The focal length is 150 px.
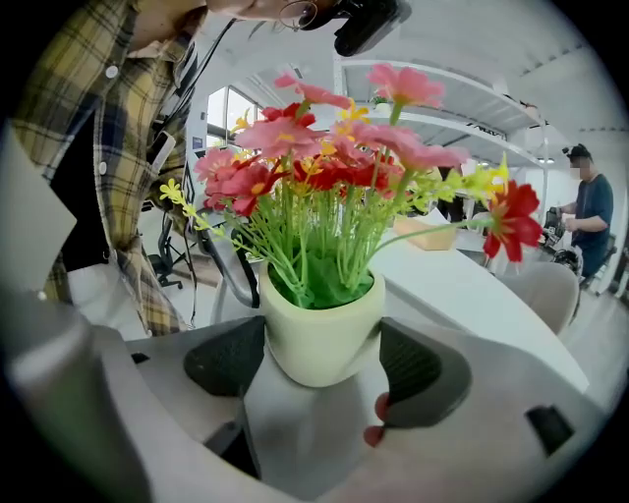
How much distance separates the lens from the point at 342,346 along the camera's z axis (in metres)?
0.089

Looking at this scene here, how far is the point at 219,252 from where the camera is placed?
0.129 metres

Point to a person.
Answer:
[594, 210]

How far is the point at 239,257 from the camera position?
13.5 cm

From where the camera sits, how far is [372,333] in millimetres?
94

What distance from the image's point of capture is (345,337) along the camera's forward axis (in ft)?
0.292

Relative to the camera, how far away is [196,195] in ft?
0.358
